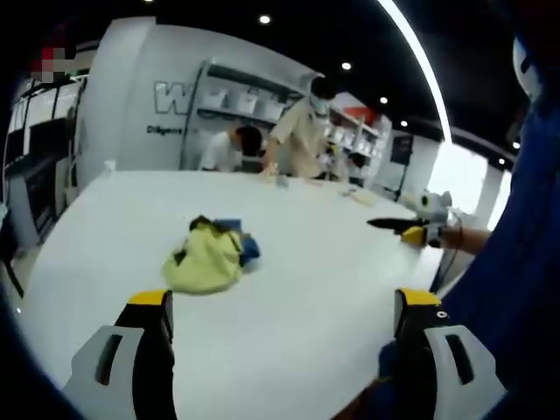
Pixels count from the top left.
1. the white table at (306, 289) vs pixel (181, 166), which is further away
Pixel (181, 166)
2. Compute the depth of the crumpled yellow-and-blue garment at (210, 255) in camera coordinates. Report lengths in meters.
Approx. 0.34 meters
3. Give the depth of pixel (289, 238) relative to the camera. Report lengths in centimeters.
Approx. 57 centimeters
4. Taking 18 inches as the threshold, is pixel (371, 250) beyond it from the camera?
Yes
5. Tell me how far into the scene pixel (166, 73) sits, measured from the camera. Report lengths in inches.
Approx. 64 inches
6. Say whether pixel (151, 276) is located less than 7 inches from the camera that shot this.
No
